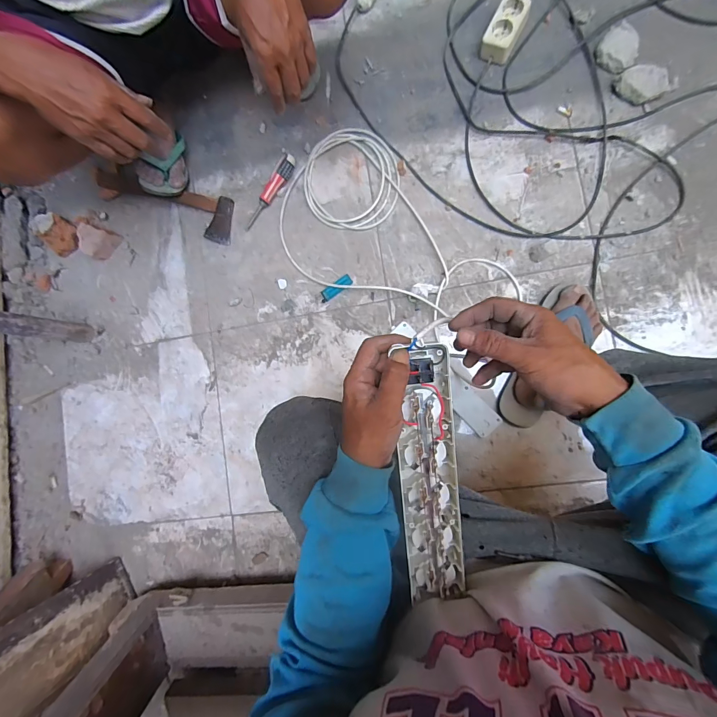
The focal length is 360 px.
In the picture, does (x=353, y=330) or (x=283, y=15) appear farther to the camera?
(x=353, y=330)

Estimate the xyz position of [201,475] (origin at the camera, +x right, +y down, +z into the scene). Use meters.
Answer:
(-0.341, 0.254, 0.788)

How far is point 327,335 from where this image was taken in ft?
2.494

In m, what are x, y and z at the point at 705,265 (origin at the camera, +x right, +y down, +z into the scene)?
(0.625, -0.167, 0.653)

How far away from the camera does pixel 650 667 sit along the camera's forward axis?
0.794ft

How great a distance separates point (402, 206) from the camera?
0.745 metres

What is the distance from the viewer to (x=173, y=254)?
0.823 m

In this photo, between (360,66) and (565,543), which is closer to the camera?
(565,543)

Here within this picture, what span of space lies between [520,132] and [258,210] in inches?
22.18

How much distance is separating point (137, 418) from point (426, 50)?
100.2 centimetres

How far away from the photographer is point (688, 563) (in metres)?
0.276

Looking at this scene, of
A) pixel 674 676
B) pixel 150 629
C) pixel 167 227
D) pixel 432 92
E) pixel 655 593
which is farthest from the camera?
pixel 167 227

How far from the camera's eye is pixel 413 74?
754 millimetres

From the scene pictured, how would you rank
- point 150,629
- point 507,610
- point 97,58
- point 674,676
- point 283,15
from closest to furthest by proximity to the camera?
1. point 674,676
2. point 507,610
3. point 283,15
4. point 97,58
5. point 150,629

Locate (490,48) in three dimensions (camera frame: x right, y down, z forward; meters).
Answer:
(0.260, -0.611, 0.716)

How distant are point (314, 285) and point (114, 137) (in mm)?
391

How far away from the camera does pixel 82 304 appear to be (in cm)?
85.4

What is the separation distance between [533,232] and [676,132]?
30.8 cm

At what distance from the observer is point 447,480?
0.372 metres

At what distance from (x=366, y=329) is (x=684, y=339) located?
1.882ft

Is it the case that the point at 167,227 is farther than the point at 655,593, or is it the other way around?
the point at 167,227

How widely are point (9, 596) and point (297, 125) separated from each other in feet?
3.679

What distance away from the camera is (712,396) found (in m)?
0.375
